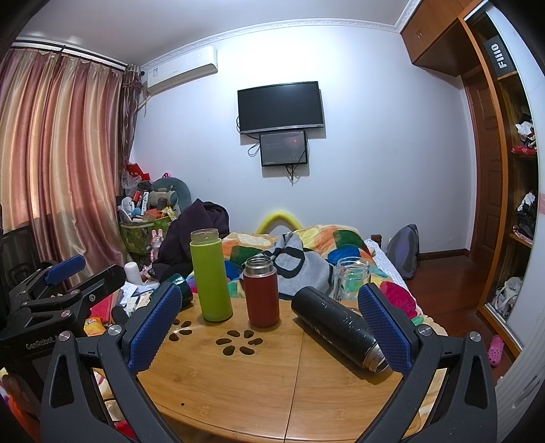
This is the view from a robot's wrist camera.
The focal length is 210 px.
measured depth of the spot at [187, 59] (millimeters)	1558
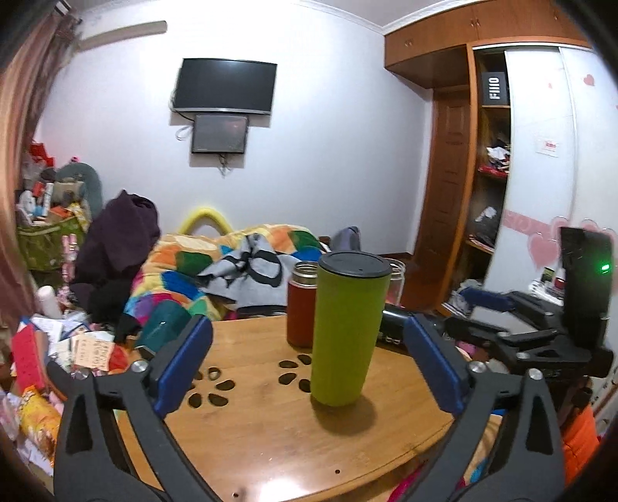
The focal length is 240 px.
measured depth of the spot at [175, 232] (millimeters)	1628
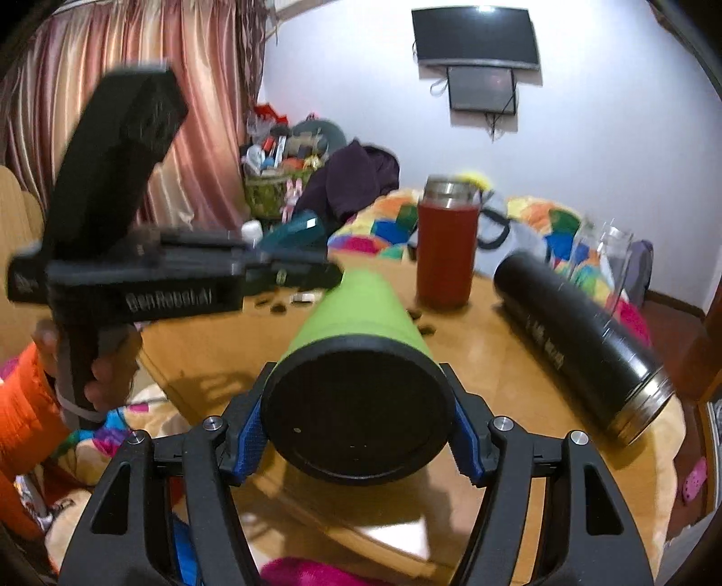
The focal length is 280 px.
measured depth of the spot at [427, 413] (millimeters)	80
